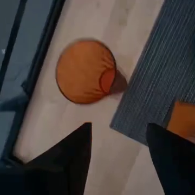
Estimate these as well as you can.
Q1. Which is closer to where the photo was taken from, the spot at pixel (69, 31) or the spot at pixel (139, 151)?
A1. The spot at pixel (139, 151).

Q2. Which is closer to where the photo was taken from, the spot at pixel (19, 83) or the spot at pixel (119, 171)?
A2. The spot at pixel (119, 171).

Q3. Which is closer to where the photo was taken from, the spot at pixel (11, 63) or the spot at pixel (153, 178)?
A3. The spot at pixel (153, 178).

